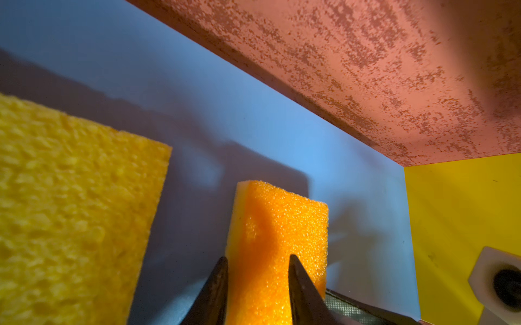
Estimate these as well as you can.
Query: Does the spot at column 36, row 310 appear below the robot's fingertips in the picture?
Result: yes
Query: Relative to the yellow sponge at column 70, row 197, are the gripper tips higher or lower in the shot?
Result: lower
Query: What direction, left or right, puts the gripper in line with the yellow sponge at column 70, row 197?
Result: left
